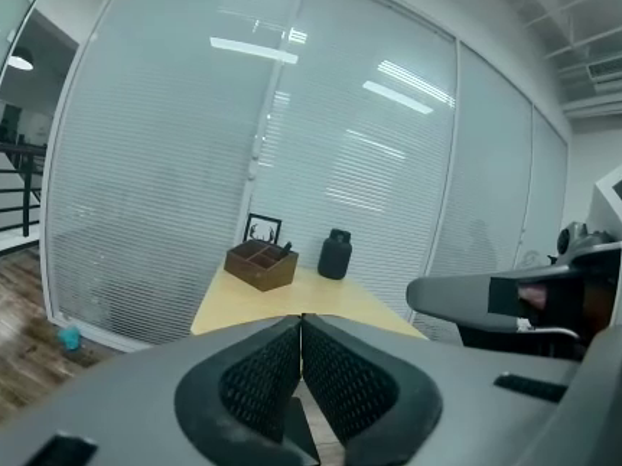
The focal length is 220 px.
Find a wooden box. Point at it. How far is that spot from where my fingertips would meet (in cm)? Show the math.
Where the fingertips would meet: at (318, 304), depth ≈ 11.0 cm
Wooden box: at (260, 263), depth ≈ 70.9 cm
Forward = object depth - fingertip depth = 70.9 - 11.0 = 59.9 cm
Right of the fingertips ≈ -15.4 cm
Down from the fingertips ≈ 14.6 cm
Total distance = √(forward² + right² + down²) = √(59.9² + (-15.4)² + 14.6²) = 63.5 cm
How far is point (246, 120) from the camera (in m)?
0.966
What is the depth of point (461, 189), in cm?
123.5
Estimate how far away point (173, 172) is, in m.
0.912
